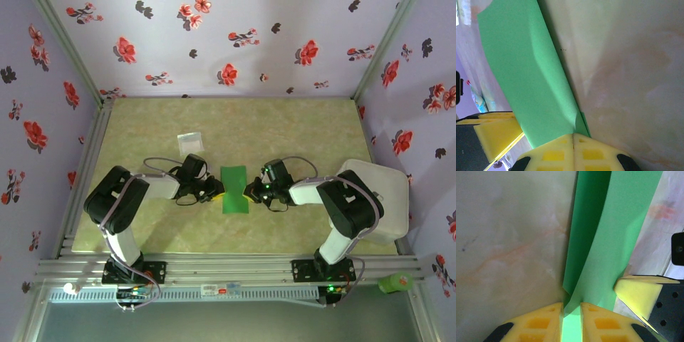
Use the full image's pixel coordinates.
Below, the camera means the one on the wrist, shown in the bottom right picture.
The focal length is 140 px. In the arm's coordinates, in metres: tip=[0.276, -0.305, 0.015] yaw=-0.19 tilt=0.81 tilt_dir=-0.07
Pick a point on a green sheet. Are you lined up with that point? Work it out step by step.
Green sheet: at (616, 241)
Spot straight below the gripper: (570, 299)
Gap right in the image ≈ 0.051 m
Gap up in the image ≈ 0.030 m
Image right, in the arm's axes = (cos(yaw), sin(yaw)) = (cos(-0.19), sin(-0.19)) = (0.982, -0.189)
Image up, in the arm's axes = (-sin(yaw), cos(yaw)) = (0.189, 0.982)
Move = gap right × image right + gap up × image up = 0.051 × (0.982, -0.189) + 0.030 × (0.189, 0.982) = (0.056, 0.020) m
New position = tip + move = (0.276, -0.305) + (0.056, 0.020) = (0.332, -0.285) m
Distance to move = √(0.056² + 0.020²) = 0.059 m
Lined up (within 0.02 m)? 0.059 ≥ 0.02, so no
